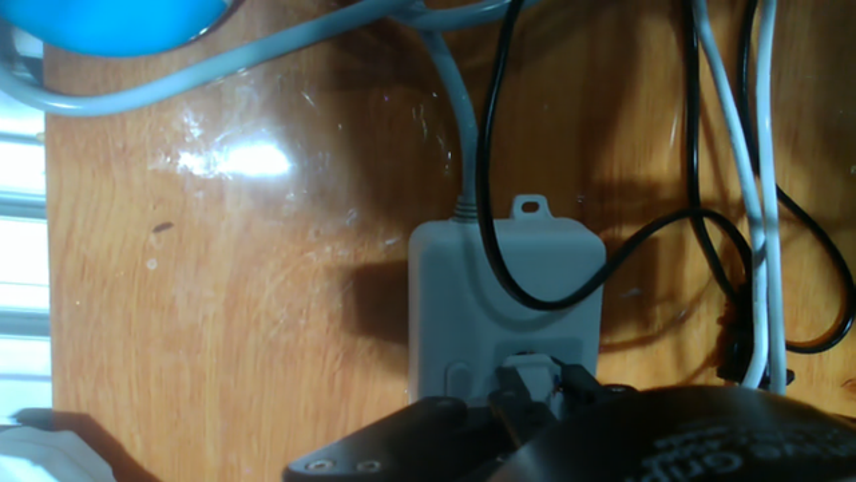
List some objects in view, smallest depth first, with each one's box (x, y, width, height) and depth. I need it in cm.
1. white power strip: [409, 195, 197, 205], 18.6 cm
2. white cable: [0, 0, 413, 116], 20.6 cm
3. white cable: [420, 31, 59, 178], 22.1 cm
4. black cable: [683, 0, 69, 305], 23.9 cm
5. white cable: [756, 0, 30, 395], 25.9 cm
6. black plug: [717, 283, 79, 107], 27.3 cm

